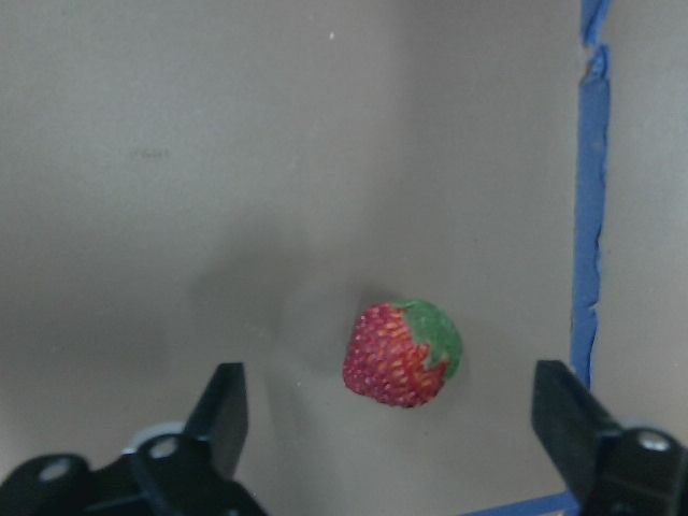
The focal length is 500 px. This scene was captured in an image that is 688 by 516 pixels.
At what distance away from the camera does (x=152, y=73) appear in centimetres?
13.1

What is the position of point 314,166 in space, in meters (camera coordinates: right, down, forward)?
(-0.011, -0.026, 0.145)

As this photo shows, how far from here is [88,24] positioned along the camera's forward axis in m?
0.125

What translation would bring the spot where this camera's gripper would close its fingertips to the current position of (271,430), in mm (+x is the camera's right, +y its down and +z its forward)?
(-40, 22, 16)

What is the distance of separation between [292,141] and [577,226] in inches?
3.72

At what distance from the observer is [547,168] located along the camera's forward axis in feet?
0.505

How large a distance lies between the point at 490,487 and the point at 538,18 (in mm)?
168

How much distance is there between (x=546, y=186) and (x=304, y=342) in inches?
3.59

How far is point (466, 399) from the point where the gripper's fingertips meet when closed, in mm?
39

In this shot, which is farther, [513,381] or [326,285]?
[513,381]

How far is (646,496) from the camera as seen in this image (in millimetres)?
80

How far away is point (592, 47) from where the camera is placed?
0.468 ft

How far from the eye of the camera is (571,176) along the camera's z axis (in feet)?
0.512

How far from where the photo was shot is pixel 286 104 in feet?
0.452

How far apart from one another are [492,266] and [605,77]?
0.211ft

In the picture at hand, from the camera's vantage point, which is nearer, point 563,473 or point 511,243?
point 563,473

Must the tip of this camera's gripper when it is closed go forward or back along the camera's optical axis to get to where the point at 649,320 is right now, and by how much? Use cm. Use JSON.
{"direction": "forward", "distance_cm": 2.0}

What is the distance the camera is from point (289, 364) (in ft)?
0.548

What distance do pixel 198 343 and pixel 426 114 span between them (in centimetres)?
9.9

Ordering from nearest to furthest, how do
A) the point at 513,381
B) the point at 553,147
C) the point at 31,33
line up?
1. the point at 31,33
2. the point at 553,147
3. the point at 513,381

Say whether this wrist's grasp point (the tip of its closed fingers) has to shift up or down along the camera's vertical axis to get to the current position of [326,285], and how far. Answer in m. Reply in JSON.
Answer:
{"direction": "up", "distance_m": 0.029}

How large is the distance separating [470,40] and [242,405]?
0.392 feet

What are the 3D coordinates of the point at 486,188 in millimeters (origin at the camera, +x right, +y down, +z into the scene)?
(41, -21, 154)

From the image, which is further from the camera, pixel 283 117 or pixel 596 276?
pixel 596 276

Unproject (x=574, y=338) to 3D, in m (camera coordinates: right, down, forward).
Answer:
(0.078, 0.029, 0.177)

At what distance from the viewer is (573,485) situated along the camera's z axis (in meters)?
0.120

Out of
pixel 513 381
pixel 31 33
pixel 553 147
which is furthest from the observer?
pixel 513 381
